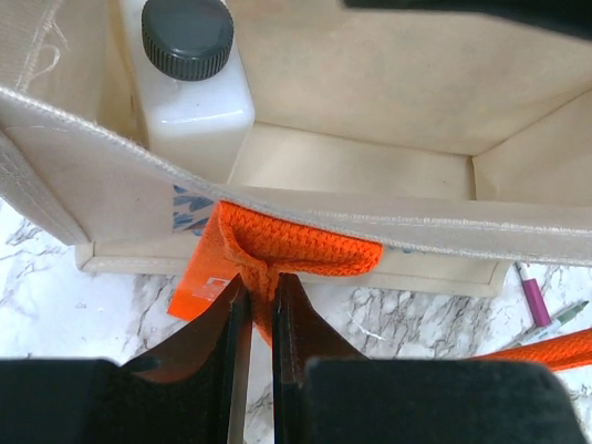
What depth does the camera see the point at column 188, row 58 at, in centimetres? 16.5 centimetres.
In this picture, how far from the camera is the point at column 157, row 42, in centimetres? 16.2 centimetres.
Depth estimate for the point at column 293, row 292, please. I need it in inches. 4.7 inches.
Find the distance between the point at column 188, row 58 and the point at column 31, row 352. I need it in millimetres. 228 millimetres.
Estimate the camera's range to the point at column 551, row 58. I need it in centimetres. 26.4 centimetres.
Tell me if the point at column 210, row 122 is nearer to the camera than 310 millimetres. Yes.
